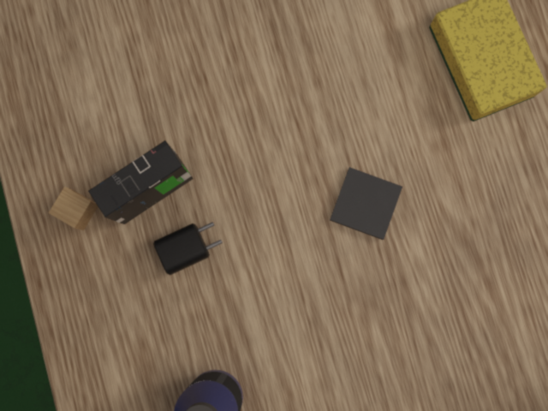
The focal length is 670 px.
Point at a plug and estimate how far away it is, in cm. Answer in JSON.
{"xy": [183, 247], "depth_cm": 64.2}
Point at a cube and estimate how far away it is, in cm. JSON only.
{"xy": [74, 209], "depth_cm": 64.3}
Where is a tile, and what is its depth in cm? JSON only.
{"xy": [366, 203], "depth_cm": 66.0}
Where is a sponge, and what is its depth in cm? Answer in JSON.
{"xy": [486, 56], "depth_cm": 64.9}
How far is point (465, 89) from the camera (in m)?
0.66
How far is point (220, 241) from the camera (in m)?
0.65
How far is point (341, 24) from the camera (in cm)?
69.0
